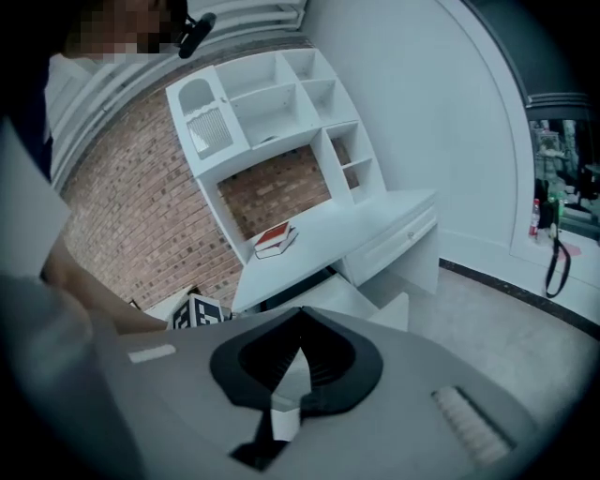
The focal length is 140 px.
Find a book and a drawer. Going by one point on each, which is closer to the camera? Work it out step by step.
Book: at (277, 233), depth ≈ 67.2 cm
Drawer: at (369, 259), depth ≈ 46.8 cm
Compare the depths: 46.8 < 67.2
Answer: drawer
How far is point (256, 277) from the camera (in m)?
0.524
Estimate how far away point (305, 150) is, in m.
0.942
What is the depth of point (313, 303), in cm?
51.5
